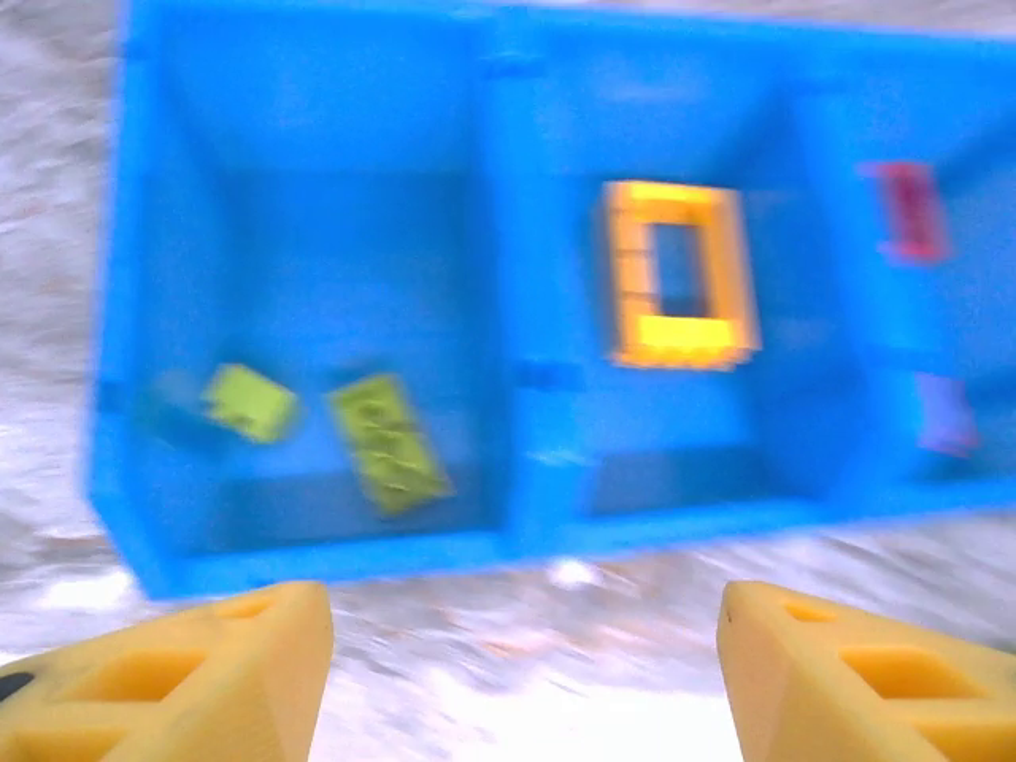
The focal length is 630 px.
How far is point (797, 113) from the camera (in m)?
0.299
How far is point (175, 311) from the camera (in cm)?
24.3
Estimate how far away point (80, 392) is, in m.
0.300
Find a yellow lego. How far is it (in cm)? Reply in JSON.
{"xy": [658, 340], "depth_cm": 32.4}
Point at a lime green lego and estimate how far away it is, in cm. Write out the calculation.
Pixel: (248, 404)
Endpoints: (235, 429), (264, 376)
Apparent size = √((264 - 235)² + (429 - 376)²) = 60 px
Real size ≈ 2.8 cm
Distance = focal length · real size / apparent size = 630 · 2.8 / 60 = 29.4 cm
